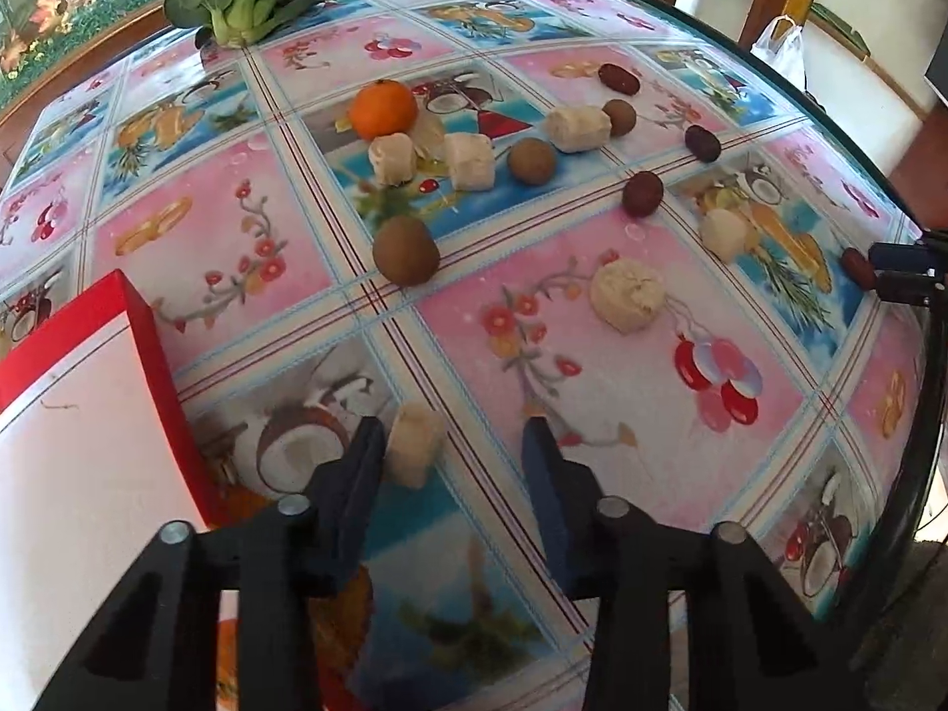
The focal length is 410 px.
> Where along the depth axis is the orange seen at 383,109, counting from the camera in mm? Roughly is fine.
~173mm
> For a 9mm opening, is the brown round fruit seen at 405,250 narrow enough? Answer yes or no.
No
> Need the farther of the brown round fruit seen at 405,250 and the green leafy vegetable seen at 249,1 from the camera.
The green leafy vegetable
